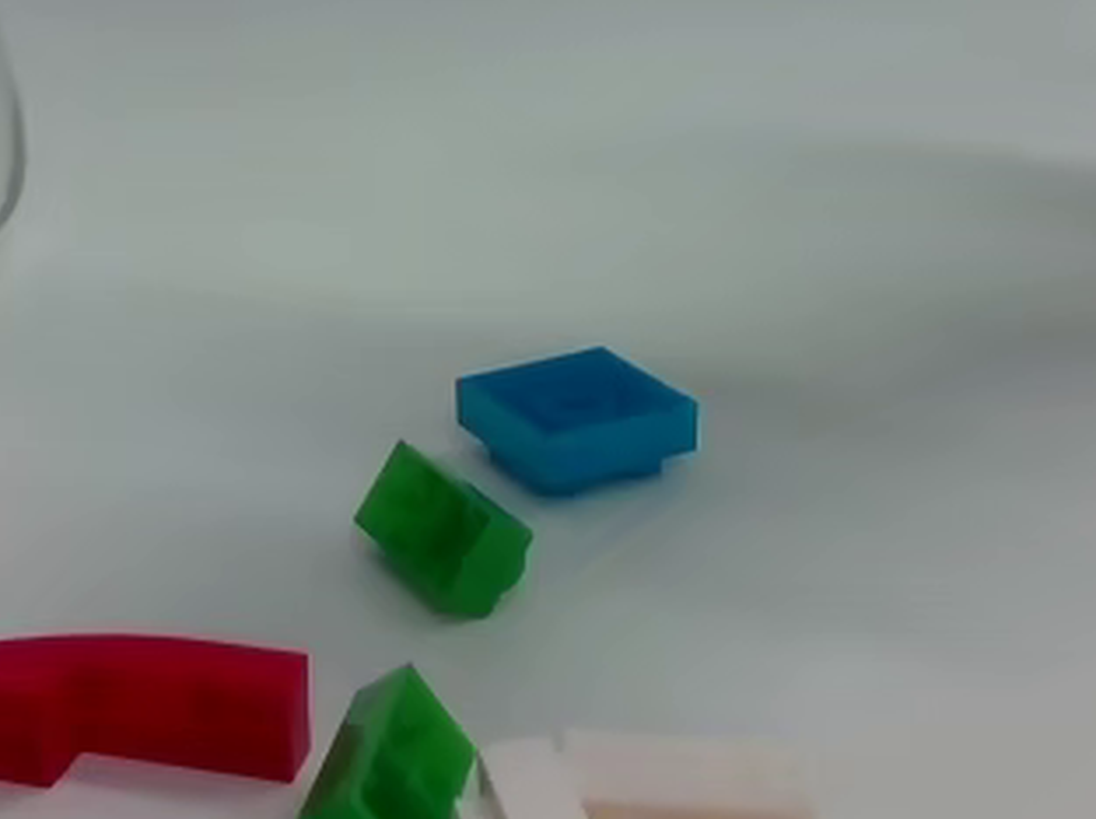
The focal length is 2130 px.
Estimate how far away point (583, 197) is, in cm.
52.9
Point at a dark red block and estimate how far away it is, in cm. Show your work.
Location: (204, 708)
Edge pixels: (126, 638), (126, 757)
Size in the image = 757 − 638 = 119 px
True size ≈ 1.6 cm
Distance from the camera = focal length × true size ÷ size in the image = 2130 × 1.6 ÷ 119 = 28.6 cm
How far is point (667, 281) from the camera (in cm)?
47.0
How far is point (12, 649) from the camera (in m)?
0.299
